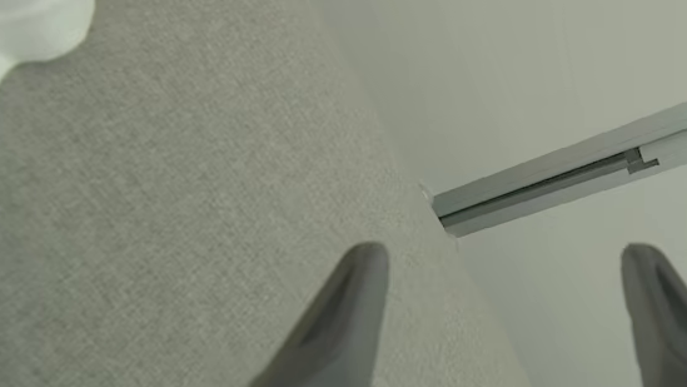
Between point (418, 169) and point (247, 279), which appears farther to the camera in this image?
point (418, 169)

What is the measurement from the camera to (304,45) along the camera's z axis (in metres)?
0.359

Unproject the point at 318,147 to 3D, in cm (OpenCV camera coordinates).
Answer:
(-1.1, -2.3, 32.2)

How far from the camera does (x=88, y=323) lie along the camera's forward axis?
0.191 meters

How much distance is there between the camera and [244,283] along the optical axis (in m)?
0.242

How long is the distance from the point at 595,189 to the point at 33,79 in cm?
59.0

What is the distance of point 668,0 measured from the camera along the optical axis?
1.801 ft

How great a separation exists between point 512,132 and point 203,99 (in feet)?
1.537

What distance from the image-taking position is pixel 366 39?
2.226 ft

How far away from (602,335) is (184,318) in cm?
66.2

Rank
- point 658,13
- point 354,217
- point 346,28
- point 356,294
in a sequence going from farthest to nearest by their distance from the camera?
point 346,28
point 658,13
point 354,217
point 356,294

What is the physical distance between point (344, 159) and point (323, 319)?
0.842ft

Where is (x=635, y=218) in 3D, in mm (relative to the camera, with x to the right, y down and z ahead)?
(335, 28, 659)

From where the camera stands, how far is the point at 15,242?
185mm

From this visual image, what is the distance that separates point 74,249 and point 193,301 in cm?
4.0

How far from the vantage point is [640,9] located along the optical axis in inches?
22.16

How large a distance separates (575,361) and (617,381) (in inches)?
2.61

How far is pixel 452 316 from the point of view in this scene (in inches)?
14.82

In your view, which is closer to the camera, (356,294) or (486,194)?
(356,294)

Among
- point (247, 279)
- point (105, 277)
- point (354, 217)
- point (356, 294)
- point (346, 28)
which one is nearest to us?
point (356, 294)

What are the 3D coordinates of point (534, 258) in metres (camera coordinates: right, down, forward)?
(0.233, 0.081, 0.731)

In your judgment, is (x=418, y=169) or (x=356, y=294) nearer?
(x=356, y=294)

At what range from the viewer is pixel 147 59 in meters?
0.248
